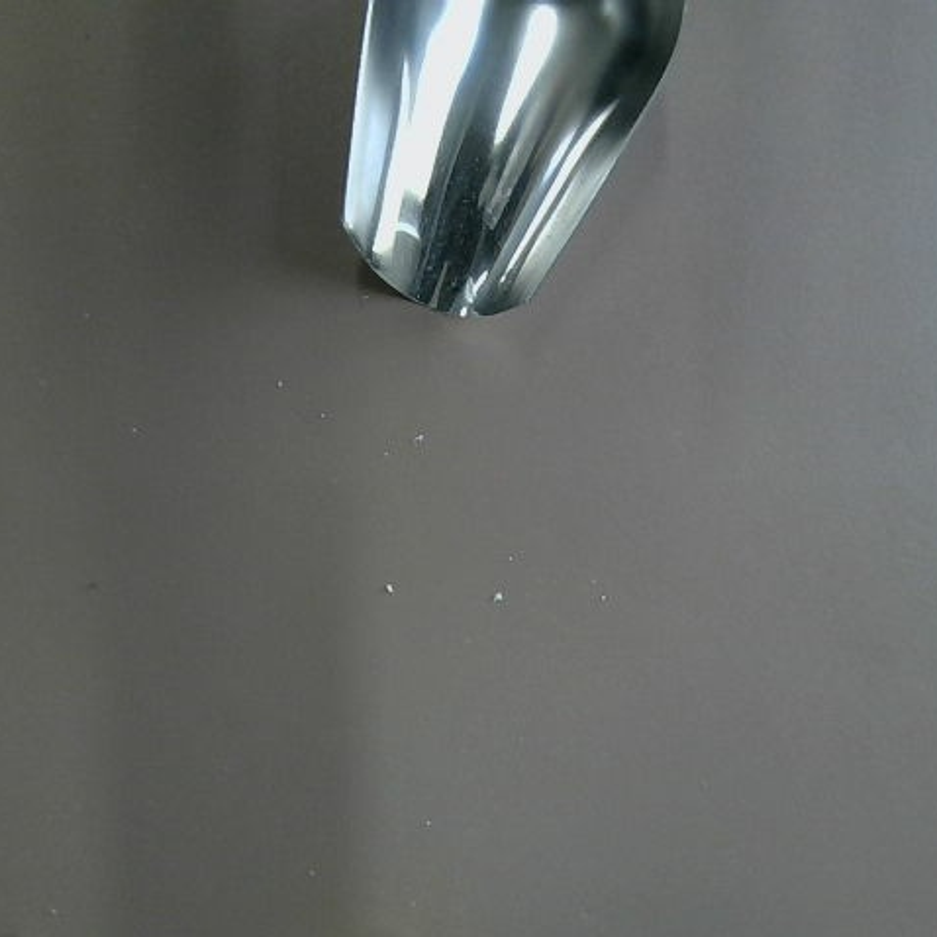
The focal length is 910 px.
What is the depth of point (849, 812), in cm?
33.6
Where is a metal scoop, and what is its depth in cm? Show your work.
Position in the image: (496, 106)
Opposite edges: (354, 134), (611, 163)
Size in pixels = sqrt((611 - 354)**2 + (163 - 134)**2) = 259 px
Physical size ~ 8.3 cm
Distance from the camera = focal length * physical size / size in pixels = 910 * 8.3 / 259 = 29.2 cm
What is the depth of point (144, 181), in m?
0.32
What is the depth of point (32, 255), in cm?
31.8
